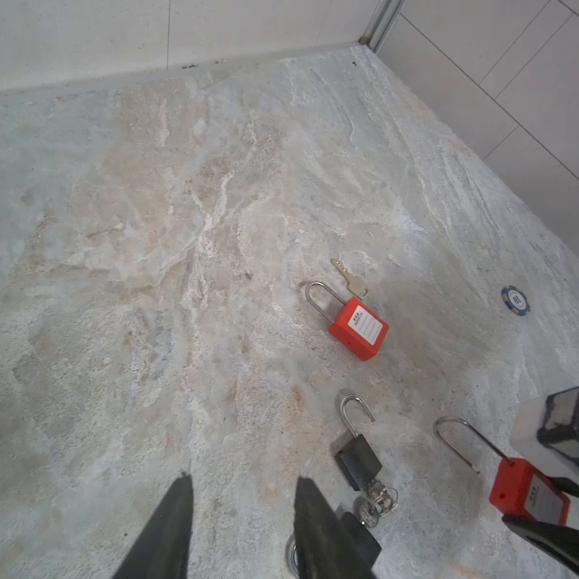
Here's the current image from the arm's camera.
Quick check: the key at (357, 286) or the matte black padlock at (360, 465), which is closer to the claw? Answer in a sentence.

The matte black padlock is nearer.

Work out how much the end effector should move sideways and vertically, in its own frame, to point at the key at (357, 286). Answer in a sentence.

The sideways and vertical offset from the gripper's axis to the key at (357, 286) is 130 mm to the right and 53 mm down.

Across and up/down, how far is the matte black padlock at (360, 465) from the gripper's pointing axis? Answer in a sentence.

You'd move 97 mm to the right and 135 mm down.

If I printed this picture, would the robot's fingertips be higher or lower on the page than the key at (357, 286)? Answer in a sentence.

In the picture, the robot's fingertips appear lower than the key at (357, 286).

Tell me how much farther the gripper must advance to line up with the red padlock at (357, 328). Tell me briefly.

203 mm.

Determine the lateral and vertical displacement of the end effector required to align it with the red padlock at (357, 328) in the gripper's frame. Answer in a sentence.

To line the gripper up with the red padlock at (357, 328) in its own frame, it should move 112 mm to the right and 67 mm down.

